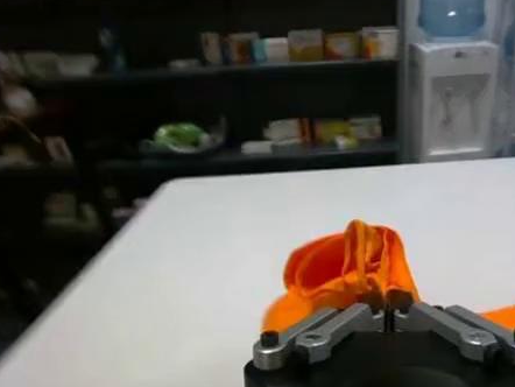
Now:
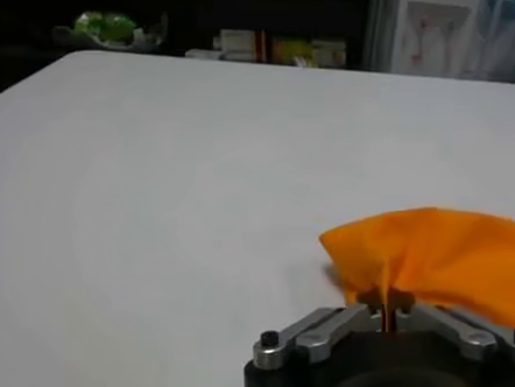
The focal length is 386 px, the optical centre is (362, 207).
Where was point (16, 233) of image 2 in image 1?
[152, 342]
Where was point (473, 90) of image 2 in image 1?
[488, 169]
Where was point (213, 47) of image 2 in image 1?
[264, 137]
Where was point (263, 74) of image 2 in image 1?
[309, 179]
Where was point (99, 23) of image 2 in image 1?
[173, 134]
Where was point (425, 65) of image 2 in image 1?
[455, 128]
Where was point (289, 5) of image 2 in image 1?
[327, 92]
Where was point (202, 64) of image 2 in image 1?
[260, 178]
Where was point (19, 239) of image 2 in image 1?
[154, 346]
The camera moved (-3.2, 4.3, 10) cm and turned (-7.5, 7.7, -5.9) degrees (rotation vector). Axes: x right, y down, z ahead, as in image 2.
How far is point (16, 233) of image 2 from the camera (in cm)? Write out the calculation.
Match in image 1: (152, 342)
Lens distortion: small
Without the rotation = (152, 342) rotated by (7.5, -7.7, 5.9) degrees = (77, 271)
Disparity in x = 77 - 16 = 61 px
Pixels from centre = 77 - 362 = -285 px
Depth = (focal length * move right - pixels from centre * move ahead) / disparity = (386 * (-3.2) - (-285) * 10) / 61 = (-1235.2 - (-2850)) / 61 = 1614.8 / 61 = 26.5 cm
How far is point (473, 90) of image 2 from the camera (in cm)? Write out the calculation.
Match in image 1: (488, 169)
Lens distortion: small
Without the rotation = (488, 169) rotated by (7.5, -7.7, 5.9) degrees = (440, 130)
Disparity in y = 130 - 90 = 40 px
Pixels from centre = 130 - 207 = -77 px
Depth = (focal length * move down - pixels from centre * move ahead) / disparity = (386 * 4.3 - (-77) * 10) / 40 = (1659.8 - (-770)) / 40 = 2429.8 / 40 = 60.7 cm
